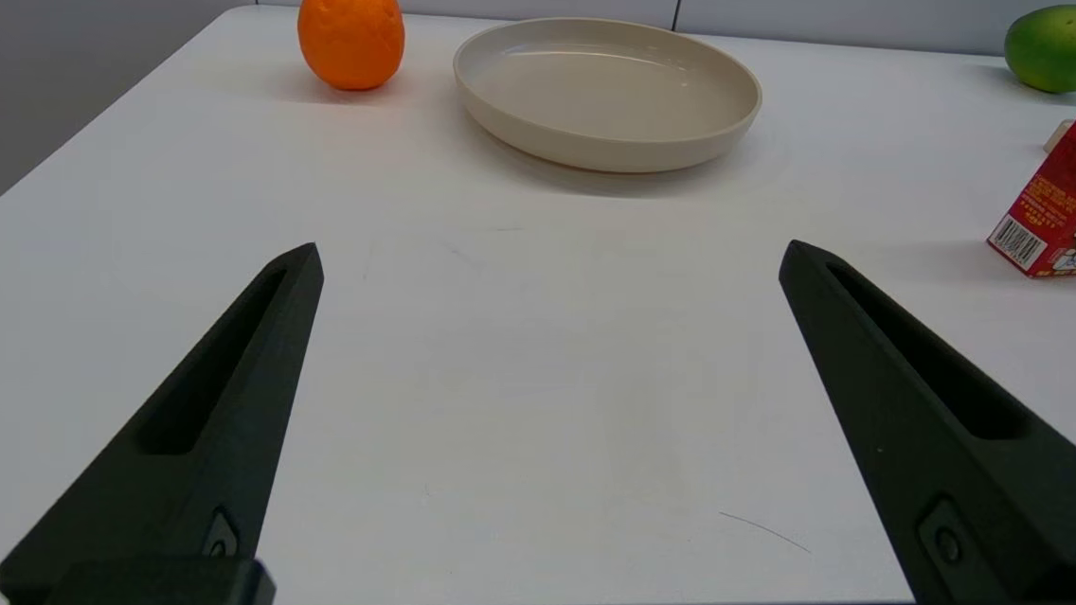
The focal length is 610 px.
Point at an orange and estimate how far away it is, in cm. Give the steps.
Pixel: (350, 21)
Endpoints: (297, 31), (403, 31)
Size in the image = 403 - 297 = 106 px
Actual size: about 7.1 cm
Distance = focal length * actual size / size in the image = 610 * 7.1 / 106 = 40.9 cm
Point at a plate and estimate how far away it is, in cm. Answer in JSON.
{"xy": [607, 95], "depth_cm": 45.5}
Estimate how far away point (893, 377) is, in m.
0.087
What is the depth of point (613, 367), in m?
0.263
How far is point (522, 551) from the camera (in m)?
0.201
